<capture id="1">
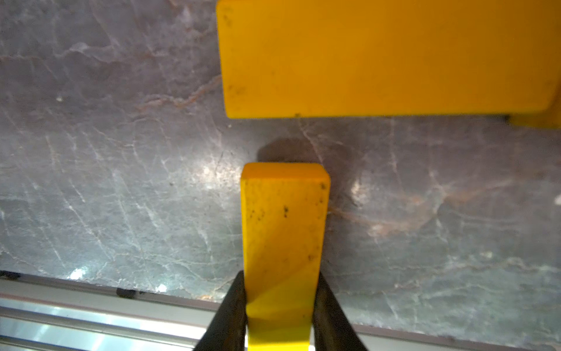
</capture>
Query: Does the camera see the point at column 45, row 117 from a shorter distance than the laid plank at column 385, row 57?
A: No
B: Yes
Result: A
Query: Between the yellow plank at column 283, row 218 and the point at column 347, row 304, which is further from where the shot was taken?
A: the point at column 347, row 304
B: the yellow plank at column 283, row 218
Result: A
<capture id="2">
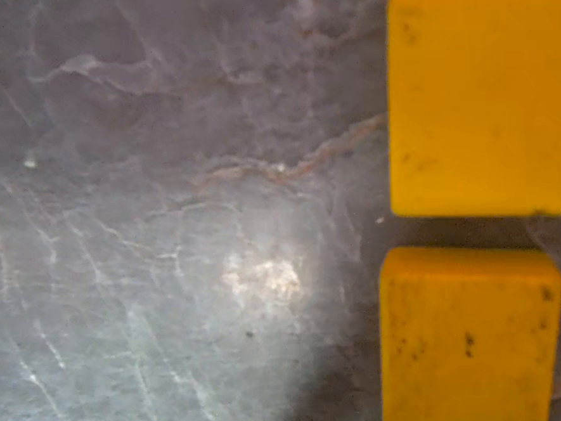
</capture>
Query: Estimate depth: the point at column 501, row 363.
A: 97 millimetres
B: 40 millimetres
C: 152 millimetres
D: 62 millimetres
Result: D
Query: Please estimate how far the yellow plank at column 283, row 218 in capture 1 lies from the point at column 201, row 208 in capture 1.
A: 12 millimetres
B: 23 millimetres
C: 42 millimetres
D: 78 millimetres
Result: C
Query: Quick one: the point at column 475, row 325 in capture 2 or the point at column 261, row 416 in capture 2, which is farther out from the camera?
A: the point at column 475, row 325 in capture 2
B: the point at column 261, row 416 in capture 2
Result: B
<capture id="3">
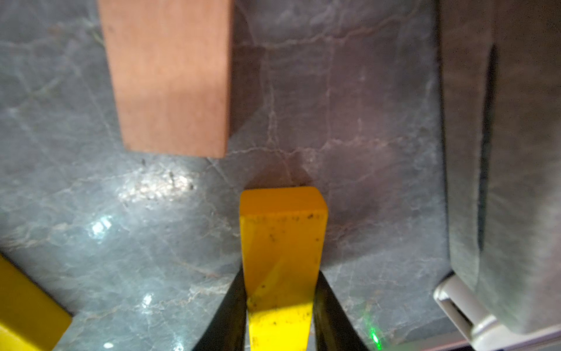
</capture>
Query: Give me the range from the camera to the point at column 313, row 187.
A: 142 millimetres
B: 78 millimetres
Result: B
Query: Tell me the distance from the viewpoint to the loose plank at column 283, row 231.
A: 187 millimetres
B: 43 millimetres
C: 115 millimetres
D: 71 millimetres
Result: D
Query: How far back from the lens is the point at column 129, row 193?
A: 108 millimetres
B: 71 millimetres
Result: B
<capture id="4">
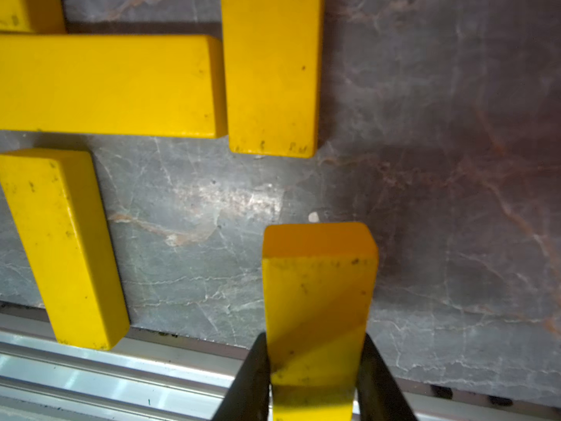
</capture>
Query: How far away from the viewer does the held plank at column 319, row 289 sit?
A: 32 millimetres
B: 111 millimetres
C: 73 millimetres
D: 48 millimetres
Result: C
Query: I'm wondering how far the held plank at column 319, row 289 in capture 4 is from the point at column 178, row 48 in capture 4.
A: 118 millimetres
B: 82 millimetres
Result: B
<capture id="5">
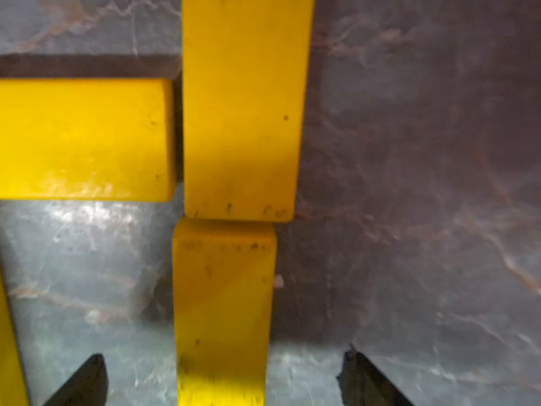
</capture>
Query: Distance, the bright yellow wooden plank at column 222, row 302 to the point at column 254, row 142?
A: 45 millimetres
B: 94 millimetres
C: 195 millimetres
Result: A
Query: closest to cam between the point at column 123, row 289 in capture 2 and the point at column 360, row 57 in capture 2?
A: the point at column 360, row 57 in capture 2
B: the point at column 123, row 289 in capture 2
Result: A
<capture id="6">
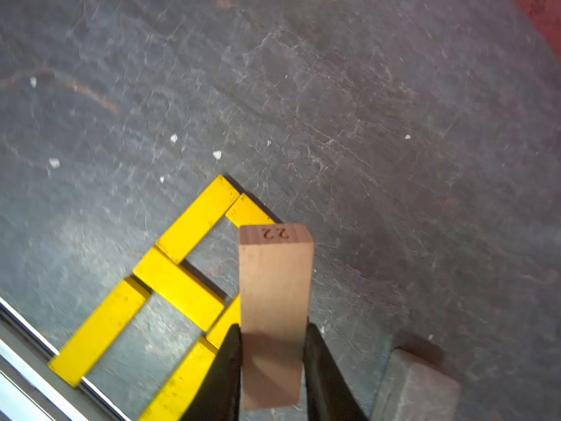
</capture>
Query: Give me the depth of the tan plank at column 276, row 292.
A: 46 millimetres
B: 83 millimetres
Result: B
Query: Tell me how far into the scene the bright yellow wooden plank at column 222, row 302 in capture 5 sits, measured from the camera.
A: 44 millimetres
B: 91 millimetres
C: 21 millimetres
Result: B
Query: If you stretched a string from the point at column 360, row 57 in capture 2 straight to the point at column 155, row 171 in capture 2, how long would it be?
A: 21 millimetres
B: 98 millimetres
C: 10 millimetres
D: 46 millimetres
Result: D
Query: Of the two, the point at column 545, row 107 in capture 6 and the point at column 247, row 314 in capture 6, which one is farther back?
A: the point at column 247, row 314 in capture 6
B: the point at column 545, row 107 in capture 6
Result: B
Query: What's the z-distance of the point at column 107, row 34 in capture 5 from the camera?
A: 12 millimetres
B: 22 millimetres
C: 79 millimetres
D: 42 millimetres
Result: C
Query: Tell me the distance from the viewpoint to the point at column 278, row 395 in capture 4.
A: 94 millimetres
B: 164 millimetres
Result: A
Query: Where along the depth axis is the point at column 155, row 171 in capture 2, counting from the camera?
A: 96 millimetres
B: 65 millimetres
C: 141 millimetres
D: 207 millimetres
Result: A
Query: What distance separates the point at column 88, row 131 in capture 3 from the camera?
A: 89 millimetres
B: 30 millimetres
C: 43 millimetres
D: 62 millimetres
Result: D
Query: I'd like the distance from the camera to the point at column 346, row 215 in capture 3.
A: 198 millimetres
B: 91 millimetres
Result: B
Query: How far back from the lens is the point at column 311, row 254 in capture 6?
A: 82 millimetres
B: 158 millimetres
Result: A
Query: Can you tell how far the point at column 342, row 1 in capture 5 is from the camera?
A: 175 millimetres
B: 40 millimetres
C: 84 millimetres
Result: C
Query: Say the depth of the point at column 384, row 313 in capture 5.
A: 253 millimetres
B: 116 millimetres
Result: B
